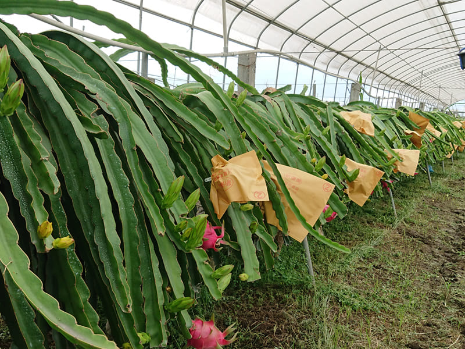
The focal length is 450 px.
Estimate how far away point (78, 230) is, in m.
1.237
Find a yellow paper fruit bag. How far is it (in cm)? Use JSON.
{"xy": [301, 196], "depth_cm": 169.2}
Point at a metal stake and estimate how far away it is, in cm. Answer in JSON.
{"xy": [308, 260], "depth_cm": 225.2}
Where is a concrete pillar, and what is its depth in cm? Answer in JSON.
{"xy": [246, 69], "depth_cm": 288.7}
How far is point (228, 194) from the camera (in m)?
1.501
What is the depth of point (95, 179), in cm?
121.1
